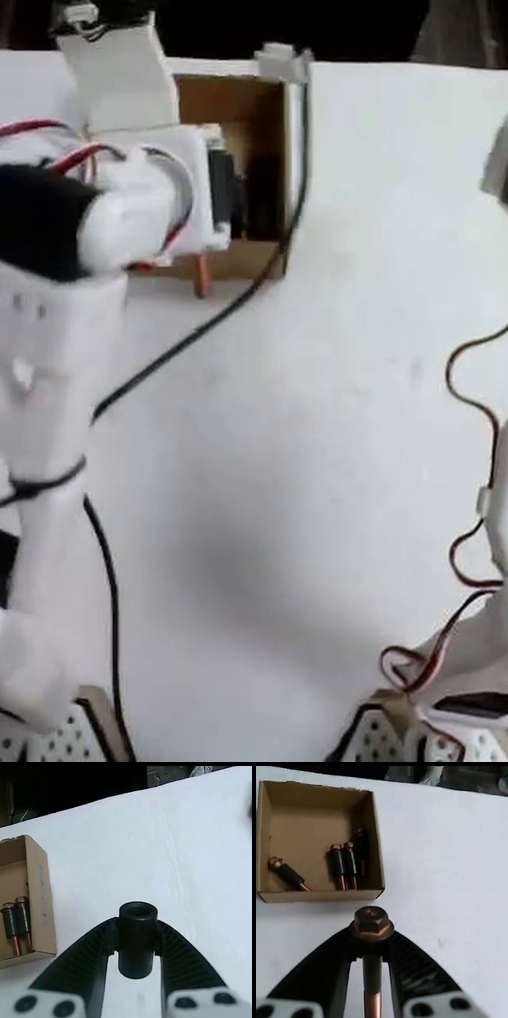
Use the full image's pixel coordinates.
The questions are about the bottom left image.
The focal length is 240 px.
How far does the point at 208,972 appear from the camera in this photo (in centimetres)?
9.0

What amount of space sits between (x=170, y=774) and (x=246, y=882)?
1194mm

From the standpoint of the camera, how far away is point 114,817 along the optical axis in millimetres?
370

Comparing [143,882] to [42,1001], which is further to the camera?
[143,882]

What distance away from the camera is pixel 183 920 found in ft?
0.975

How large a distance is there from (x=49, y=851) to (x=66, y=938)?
0.139 meters

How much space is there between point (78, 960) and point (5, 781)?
1.684 meters

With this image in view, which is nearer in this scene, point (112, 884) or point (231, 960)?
point (231, 960)

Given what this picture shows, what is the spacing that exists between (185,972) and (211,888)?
234 mm

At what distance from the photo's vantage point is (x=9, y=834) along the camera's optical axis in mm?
399

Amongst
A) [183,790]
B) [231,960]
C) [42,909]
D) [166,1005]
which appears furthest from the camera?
[183,790]

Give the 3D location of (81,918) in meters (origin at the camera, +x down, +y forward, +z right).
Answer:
(0.036, 0.326, -0.060)

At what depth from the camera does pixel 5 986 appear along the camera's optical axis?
31.4cm

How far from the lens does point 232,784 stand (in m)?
0.352

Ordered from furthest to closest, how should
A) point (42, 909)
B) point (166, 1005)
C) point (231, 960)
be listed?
point (42, 909), point (231, 960), point (166, 1005)

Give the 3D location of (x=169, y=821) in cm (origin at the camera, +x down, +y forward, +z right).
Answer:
(-10.7, 35.1, 6.5)

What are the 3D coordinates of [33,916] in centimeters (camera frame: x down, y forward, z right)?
(2.8, 27.9, -10.4)

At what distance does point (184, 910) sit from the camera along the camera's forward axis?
0.988 ft

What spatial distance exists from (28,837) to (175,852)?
0.644 ft

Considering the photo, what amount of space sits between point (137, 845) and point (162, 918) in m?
0.115

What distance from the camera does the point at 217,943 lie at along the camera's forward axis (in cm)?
27.9

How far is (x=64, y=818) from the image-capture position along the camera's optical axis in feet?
1.269

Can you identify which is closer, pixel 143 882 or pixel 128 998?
pixel 128 998
